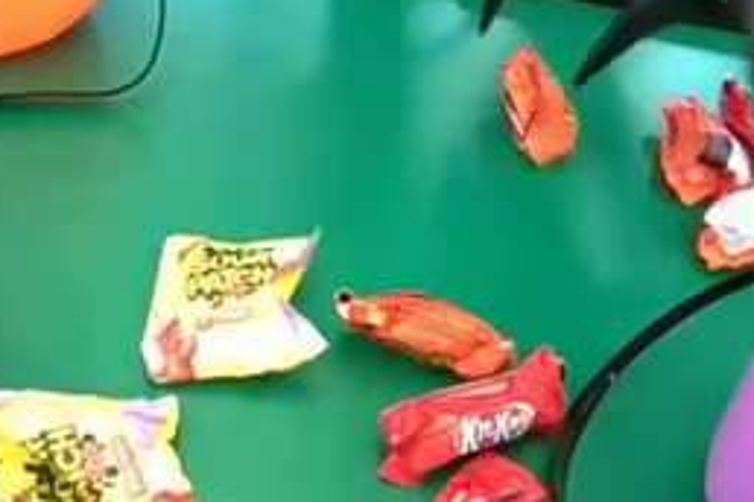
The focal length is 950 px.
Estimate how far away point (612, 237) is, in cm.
45.6
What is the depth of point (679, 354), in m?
0.411
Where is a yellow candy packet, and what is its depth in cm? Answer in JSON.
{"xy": [223, 331], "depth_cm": 37.9}
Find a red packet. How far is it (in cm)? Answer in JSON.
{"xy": [413, 322], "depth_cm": 37.8}
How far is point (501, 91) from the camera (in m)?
0.527
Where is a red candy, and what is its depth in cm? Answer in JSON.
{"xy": [457, 421], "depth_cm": 35.3}
